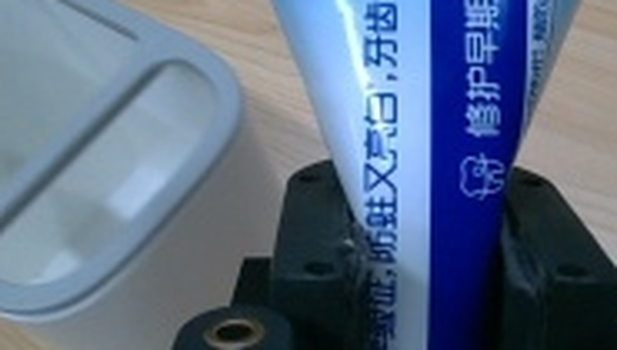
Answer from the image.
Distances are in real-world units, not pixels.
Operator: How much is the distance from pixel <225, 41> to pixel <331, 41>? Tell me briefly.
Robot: About 26.7 cm, straight-line.
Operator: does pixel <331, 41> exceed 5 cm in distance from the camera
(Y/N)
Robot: Y
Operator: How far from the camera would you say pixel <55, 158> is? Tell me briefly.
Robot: Pixel <55, 158> sits about 17.3 cm away.
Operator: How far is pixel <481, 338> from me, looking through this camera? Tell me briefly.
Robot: 8.8 cm or so.
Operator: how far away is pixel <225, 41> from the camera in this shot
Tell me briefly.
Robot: Pixel <225, 41> sits about 34.3 cm away.
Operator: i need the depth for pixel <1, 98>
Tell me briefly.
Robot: Maybe 20.0 cm.
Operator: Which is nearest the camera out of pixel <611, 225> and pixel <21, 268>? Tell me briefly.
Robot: It's pixel <21, 268>.
